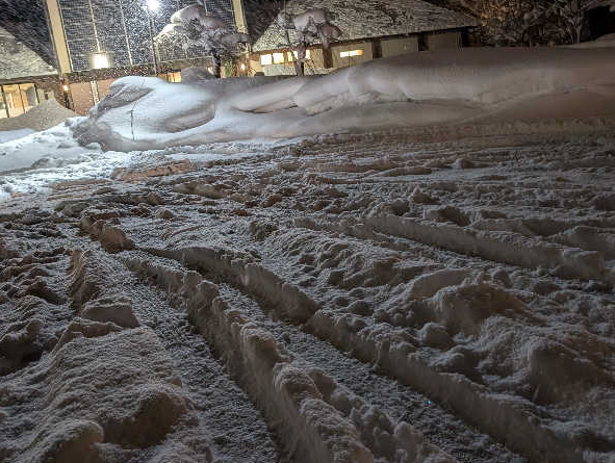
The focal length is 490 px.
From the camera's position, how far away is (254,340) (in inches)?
83.2

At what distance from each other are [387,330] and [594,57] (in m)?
6.72

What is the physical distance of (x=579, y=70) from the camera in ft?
22.7

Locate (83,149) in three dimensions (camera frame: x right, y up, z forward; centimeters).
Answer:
(-535, 197, 1161)

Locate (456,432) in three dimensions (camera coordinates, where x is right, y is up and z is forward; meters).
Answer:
(0.48, -0.65, 1.61)

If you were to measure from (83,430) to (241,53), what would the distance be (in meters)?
22.6

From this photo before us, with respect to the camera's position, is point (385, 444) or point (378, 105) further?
point (378, 105)

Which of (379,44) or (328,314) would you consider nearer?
(328,314)

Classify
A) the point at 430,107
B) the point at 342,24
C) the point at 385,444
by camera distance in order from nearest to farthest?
1. the point at 385,444
2. the point at 430,107
3. the point at 342,24

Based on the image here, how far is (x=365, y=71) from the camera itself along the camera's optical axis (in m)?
8.93

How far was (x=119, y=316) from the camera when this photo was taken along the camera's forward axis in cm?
255

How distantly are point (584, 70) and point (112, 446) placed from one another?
7.57 metres

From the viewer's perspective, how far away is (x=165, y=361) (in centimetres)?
214

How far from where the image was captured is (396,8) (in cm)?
2503

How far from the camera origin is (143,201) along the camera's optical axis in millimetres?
5563

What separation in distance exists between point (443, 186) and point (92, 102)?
2058 centimetres

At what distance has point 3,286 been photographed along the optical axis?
3309 millimetres

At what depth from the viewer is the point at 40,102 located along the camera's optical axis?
21.1 meters

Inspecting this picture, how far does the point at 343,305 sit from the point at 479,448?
999 millimetres

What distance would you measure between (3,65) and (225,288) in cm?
2194

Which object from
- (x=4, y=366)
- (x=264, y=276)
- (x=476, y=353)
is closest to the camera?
(x=476, y=353)

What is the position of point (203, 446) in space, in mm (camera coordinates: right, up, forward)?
(-344, -710, 1627)

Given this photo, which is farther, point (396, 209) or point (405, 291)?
point (396, 209)
